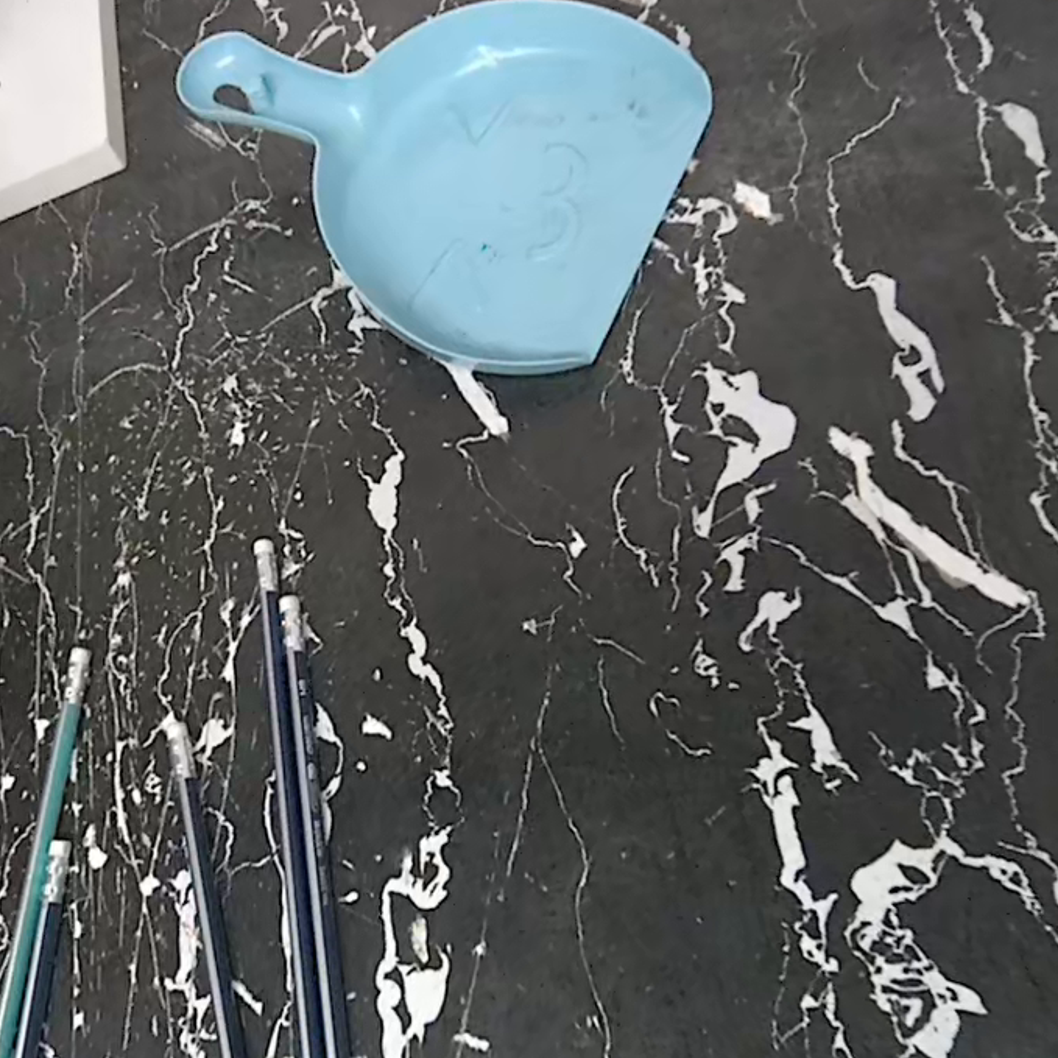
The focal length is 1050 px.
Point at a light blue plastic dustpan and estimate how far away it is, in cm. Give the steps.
Pixel: (510, 137)
Edge pixels: (354, 284), (489, 0)
Size in the image = sqrt((489 - 354)^2 + (284 - 0)^2) = 314 px
Actual size ≈ 12.2 cm
Depth = focal length * actual size / size in the image = 1050 * 12.2 / 314 = 40.8 cm
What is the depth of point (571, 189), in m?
0.390
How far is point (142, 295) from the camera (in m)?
0.442
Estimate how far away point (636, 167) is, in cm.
38.4
